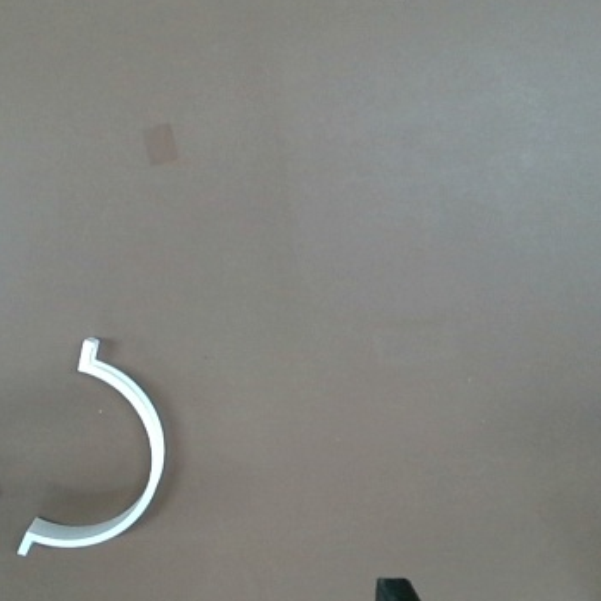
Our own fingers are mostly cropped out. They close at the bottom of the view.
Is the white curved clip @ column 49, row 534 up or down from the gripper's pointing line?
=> It's down.
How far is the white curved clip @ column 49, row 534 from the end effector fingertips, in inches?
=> Distance is 17.0 inches.
